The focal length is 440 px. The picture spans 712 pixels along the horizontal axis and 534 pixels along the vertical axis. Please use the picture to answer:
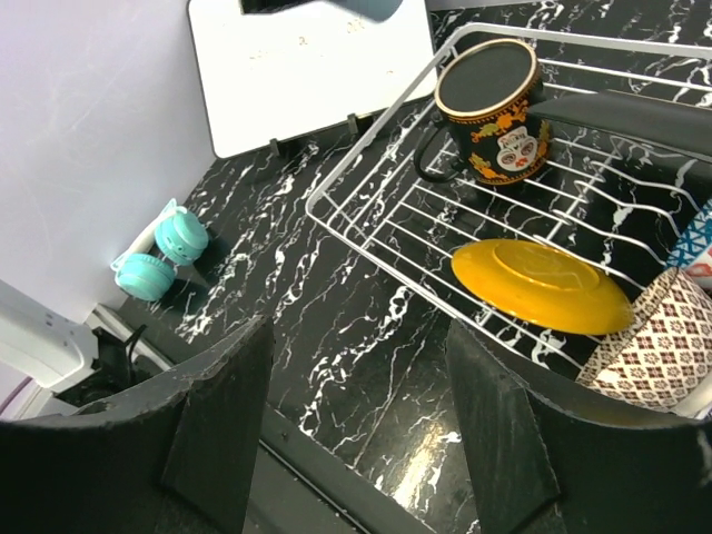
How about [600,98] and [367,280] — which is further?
[367,280]

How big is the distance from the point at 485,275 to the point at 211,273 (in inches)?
19.31

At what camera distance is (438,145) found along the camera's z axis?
606 mm

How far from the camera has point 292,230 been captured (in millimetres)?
659

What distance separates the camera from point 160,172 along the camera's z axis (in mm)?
816

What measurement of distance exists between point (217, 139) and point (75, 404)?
19.00 inches

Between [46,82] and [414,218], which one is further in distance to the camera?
[46,82]

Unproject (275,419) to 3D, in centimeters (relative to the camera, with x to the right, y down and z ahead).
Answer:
(-10.1, 17.6, 51.5)

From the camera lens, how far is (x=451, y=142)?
58.0 centimetres

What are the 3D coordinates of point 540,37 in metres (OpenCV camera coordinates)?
(0.193, -0.252, 0.462)

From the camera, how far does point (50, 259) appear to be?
0.725 m

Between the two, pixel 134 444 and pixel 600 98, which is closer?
pixel 134 444

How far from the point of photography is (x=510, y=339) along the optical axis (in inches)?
17.05

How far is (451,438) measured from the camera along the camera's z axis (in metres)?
0.414

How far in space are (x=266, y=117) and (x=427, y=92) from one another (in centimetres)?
27.5

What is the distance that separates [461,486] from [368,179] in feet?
1.368

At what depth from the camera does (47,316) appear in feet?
1.469

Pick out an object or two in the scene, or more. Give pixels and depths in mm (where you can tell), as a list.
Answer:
- black-orange mug [495, 106]: 405 mm
- yellow plate [542, 285]: 330 mm
- dish rack [367, 135]
